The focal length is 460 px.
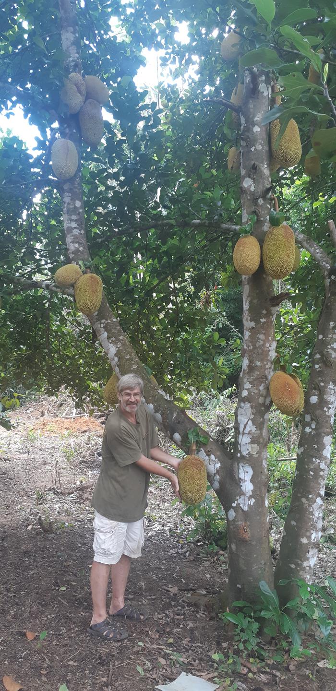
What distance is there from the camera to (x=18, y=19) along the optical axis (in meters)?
3.20

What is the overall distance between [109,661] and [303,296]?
2477mm

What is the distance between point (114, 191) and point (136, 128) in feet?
1.28

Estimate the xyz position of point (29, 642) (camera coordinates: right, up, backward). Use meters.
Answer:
(-0.67, -1.43, -2.22)

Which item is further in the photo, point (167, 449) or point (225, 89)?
point (167, 449)

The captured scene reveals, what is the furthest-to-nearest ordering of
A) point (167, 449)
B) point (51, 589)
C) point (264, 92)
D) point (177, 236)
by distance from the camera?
point (167, 449)
point (177, 236)
point (51, 589)
point (264, 92)

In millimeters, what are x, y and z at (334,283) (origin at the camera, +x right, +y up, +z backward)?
(860, 318, -2381)

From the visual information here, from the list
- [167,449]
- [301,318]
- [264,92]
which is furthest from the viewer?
[167,449]

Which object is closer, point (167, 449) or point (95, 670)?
point (95, 670)

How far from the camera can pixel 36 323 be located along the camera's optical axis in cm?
368

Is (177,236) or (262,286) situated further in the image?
(177,236)

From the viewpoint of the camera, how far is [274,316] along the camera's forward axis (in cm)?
231

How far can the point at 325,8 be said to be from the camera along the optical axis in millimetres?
1438

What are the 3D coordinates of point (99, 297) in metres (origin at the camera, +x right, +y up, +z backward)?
(-0.36, 0.25, -2.44)

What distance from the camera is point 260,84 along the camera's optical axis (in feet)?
7.55

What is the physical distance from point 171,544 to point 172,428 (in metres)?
2.00

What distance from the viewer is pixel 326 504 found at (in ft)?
15.7

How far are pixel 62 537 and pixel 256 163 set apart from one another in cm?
323

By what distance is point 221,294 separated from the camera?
10320mm

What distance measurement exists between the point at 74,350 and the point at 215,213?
6.50 feet

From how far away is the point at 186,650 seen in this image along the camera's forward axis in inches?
88.0

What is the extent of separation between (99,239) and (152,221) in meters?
0.39

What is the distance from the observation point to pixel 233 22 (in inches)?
109
